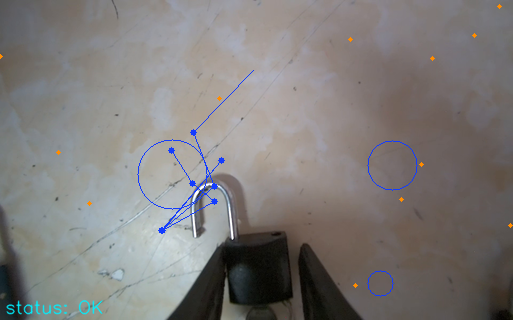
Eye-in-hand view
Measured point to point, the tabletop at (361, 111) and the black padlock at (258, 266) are 3.8 inches apart.
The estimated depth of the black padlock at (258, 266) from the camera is 3.4 inches.
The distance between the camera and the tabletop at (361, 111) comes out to 4.0 inches.
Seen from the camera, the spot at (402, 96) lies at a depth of 4.0 inches.
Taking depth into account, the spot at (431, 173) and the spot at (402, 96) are 1.7 inches apart.
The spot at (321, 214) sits 3.9 inches from the camera.
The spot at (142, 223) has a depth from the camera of 4.1 inches.
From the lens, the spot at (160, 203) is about 4.1 inches away.
